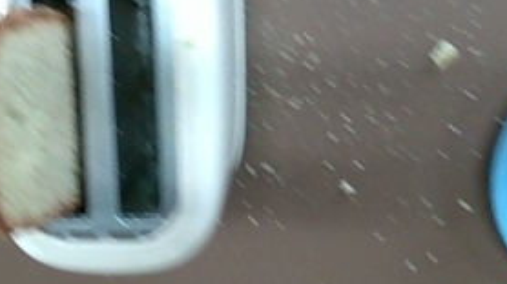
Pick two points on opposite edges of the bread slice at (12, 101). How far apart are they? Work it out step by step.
Actual span ≈ 9.7 cm
Edges: (8, 15), (19, 226)
Span in pixels = √((19 − 8)² + (226 − 15)²) = 211 px
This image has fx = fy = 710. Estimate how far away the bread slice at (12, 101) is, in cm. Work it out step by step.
Distance from the camera = focal length × actual span / span in pixels = 710 × 9.7 / 211 = 32.6 cm
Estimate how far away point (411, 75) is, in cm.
51.8
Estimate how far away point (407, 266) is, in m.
0.543
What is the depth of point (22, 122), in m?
0.329
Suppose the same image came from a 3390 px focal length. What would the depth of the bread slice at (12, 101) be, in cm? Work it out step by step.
Distance from the camera = focal length × actual span / span in pixels = 3390 × 9.7 / 211 = 155.8 cm
